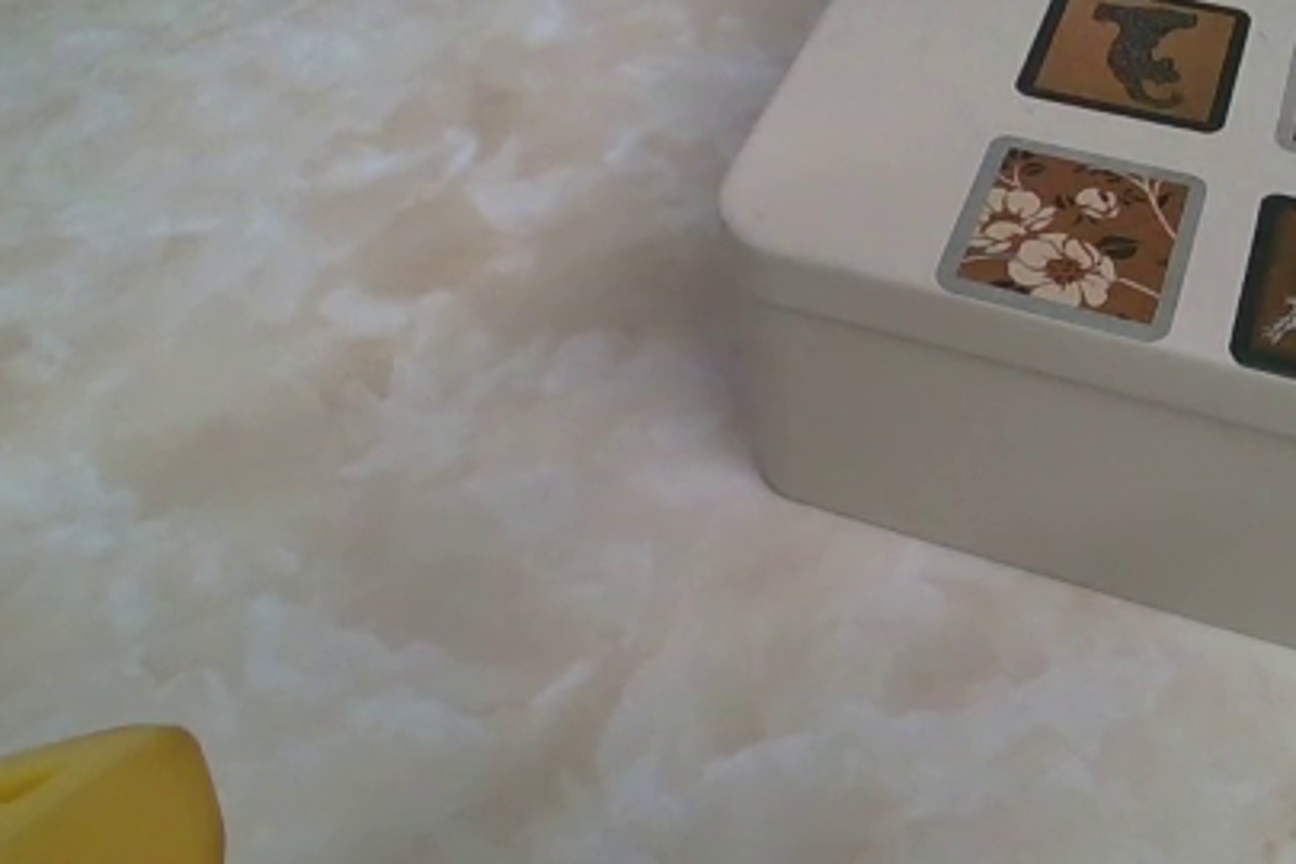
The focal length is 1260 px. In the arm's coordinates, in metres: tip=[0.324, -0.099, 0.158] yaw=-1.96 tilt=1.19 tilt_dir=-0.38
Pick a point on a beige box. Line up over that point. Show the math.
Beige box: at (1265, 203)
Where the gripper would land: below the image
Offset right in the image ~ 0.073 m
Offset up in the image ~ 0.127 m
Image right, in the arm's axes = (cos(yaw), sin(yaw)) = (cos(-1.96), sin(-1.96)) = (-0.379, -0.925)
Image up, in the arm's axes = (-sin(yaw), cos(yaw)) = (0.925, -0.379)
Move = offset right * image right + offset up * image up = 0.073 * (-0.379, -0.925) + 0.127 * (0.925, -0.379) = (0.090, -0.116) m
Goal = tip + move = (0.324, -0.099) + (0.090, -0.116) = (0.414, -0.215) m
Length of the move = sqrt(0.090**2 + (-0.116)**2) = 0.147 m
Lined up before the move (within 0.02 m)? 0.147 >= 0.02, so no
